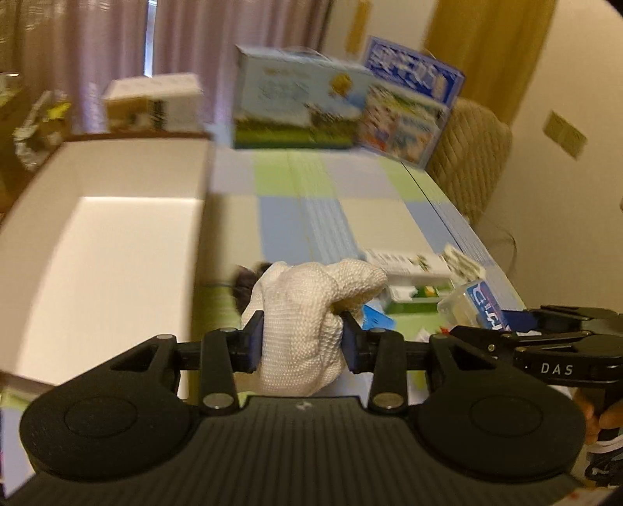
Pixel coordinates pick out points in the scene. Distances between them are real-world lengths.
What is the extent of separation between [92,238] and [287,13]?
124.6 centimetres

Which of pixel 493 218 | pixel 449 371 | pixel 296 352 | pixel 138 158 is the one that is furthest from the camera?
pixel 493 218

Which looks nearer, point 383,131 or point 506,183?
point 383,131

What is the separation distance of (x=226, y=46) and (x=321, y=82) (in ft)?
3.164

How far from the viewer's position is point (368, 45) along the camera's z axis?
0.496 m

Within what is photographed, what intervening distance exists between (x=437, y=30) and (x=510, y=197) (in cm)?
62.1

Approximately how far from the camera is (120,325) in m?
0.256

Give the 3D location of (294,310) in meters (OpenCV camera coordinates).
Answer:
(-0.004, 0.026, 0.118)

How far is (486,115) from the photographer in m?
0.677

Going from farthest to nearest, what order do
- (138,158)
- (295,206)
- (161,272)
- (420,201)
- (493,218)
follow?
1. (493,218)
2. (420,201)
3. (295,206)
4. (138,158)
5. (161,272)

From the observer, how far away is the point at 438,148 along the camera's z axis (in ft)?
2.342

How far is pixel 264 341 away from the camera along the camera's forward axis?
4.61 inches

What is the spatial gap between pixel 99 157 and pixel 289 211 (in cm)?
30.1

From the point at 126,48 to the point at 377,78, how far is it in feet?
3.877

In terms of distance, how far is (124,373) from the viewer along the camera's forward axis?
62 mm

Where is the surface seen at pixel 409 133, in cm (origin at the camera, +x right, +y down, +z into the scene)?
(24.3, -26.1, 59.8)

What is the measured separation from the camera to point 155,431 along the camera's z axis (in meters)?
0.046

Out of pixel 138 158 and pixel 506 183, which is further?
pixel 506 183

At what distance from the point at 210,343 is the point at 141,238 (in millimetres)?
316

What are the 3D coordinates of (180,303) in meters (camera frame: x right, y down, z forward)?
(-0.135, 0.061, 0.293)

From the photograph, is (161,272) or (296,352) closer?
(296,352)

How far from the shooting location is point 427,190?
58.8cm

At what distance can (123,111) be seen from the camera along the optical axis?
376 mm
